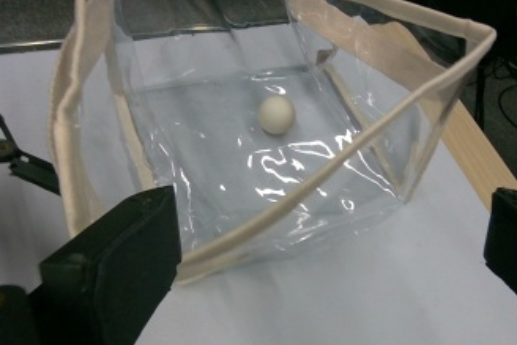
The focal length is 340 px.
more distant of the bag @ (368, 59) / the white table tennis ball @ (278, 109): The white table tennis ball.
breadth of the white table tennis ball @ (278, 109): 3.7 cm.
